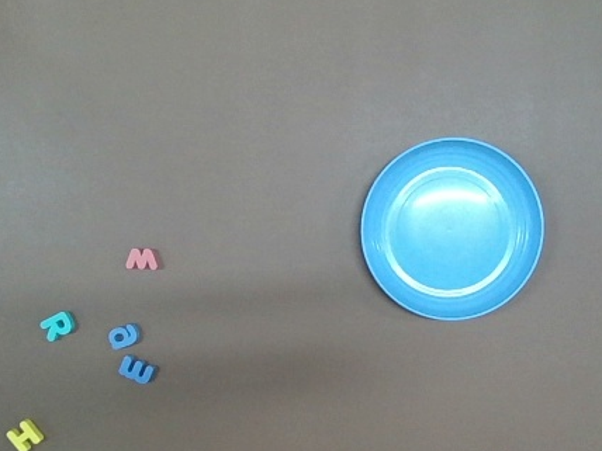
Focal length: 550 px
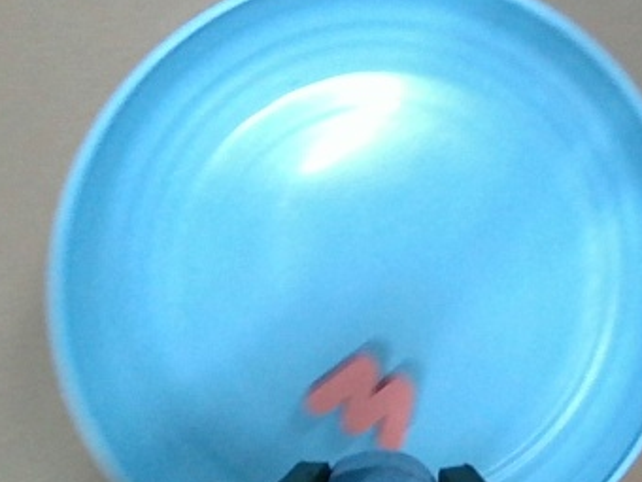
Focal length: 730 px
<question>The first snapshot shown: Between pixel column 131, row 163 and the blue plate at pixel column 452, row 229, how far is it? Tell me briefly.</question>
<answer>~37.0 cm</answer>
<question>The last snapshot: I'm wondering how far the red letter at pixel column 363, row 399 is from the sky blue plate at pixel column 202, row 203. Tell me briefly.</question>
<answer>Approximately 8.2 cm.</answer>
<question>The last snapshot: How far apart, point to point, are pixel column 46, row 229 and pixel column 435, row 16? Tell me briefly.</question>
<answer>Roughly 14.1 cm in a straight line.</answer>
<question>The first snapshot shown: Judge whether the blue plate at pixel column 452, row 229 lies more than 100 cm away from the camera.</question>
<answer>Nope</answer>
